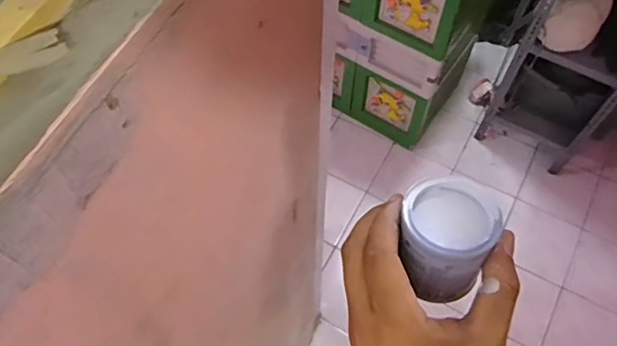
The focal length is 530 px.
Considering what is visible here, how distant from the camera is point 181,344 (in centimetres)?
54.9

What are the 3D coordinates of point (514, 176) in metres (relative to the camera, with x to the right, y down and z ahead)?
(1.039, 0.016, 2.667)

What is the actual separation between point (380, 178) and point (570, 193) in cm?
93.1

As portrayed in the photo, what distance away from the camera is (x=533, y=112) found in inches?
97.05

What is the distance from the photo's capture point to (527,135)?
262.7 centimetres

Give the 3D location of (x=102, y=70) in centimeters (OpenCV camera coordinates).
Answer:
(-10.3, -5.1, 26.3)

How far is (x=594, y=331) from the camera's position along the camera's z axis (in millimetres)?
2373

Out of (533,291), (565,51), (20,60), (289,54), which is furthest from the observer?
(533,291)

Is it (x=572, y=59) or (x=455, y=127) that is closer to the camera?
(x=572, y=59)

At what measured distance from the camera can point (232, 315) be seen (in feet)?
2.298

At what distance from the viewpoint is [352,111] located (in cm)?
268.1

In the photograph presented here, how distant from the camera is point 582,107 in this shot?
224.1 cm

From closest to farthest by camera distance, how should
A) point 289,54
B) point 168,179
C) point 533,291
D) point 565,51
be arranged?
point 168,179
point 289,54
point 565,51
point 533,291

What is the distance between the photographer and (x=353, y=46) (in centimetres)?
226.9

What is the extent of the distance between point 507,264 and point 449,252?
0.037 metres

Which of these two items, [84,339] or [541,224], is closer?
[84,339]

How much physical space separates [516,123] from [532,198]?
0.377m

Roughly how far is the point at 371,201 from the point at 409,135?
1.254 ft

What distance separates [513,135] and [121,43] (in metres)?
2.634

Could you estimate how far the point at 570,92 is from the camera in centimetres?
218.8

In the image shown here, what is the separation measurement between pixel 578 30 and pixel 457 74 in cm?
83.3

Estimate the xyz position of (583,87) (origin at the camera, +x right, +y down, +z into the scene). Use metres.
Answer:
(1.123, -0.348, 2.157)

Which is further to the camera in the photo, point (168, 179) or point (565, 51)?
point (565, 51)
